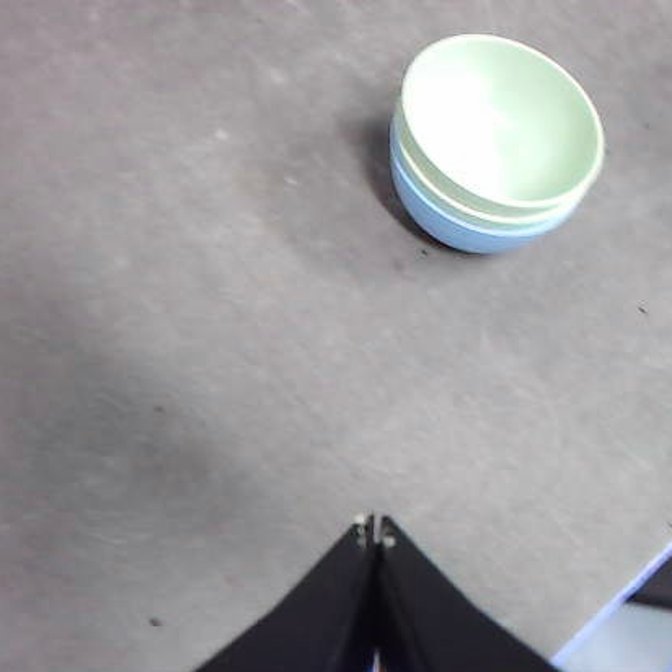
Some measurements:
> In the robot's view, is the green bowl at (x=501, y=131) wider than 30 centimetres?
No
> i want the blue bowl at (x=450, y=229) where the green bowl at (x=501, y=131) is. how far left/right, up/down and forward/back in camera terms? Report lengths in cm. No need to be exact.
Right 4 centimetres, then up 8 centimetres, then forward 4 centimetres
